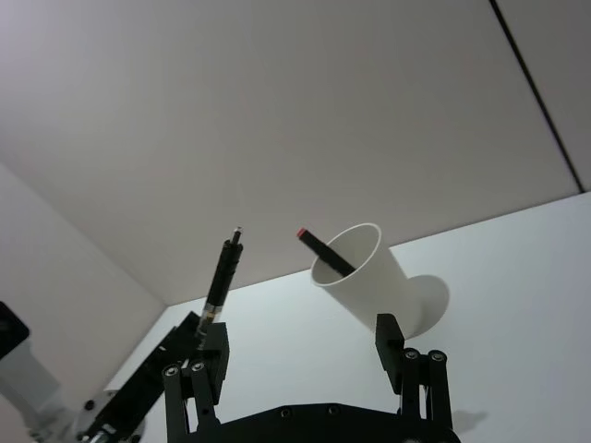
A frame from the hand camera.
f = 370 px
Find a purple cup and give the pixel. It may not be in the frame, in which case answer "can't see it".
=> can't see it
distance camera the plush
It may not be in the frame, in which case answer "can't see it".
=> can't see it
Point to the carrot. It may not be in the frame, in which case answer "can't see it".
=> can't see it
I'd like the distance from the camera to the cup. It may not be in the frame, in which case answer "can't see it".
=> Around 347 mm
